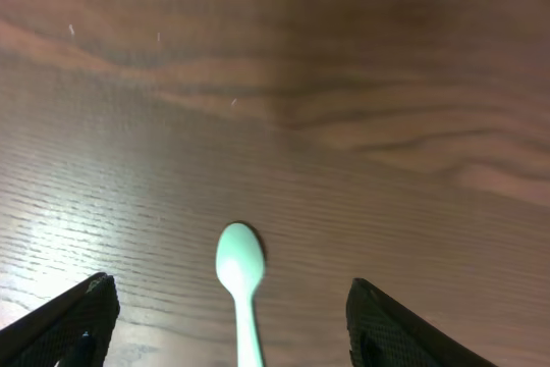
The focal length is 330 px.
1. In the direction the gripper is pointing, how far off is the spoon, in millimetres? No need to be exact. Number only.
117
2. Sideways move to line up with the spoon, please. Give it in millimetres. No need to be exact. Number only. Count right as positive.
+9
